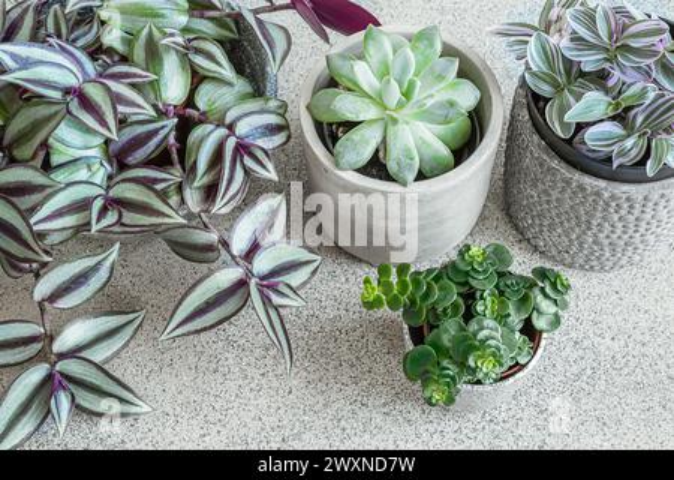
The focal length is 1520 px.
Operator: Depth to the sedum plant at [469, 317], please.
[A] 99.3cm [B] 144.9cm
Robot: A
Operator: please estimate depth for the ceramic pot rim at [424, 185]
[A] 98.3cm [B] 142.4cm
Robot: A
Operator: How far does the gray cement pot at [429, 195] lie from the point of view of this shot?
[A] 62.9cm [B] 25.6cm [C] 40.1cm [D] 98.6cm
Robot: D
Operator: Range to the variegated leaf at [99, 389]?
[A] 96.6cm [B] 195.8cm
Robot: A
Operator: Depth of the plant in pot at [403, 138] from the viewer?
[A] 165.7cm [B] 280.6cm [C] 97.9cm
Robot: C
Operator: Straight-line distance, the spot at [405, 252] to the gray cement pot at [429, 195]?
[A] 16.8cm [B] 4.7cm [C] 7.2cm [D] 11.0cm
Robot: C
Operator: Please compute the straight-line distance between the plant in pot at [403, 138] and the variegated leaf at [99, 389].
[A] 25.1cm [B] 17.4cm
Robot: A
